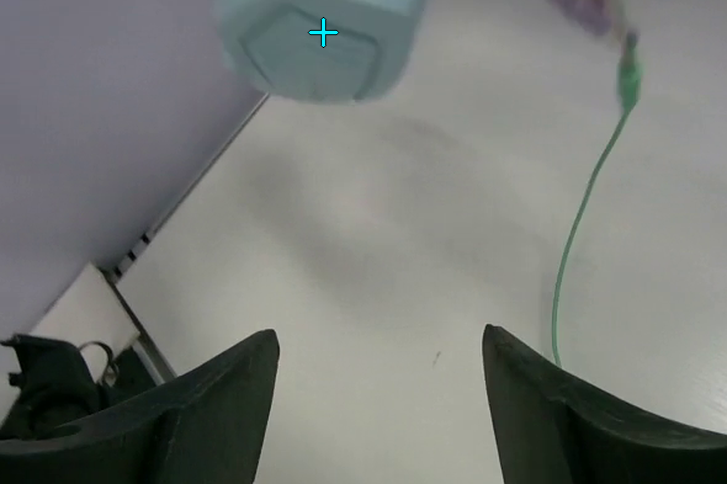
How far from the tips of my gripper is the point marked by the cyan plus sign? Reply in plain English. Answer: It measures 0.144 meters.
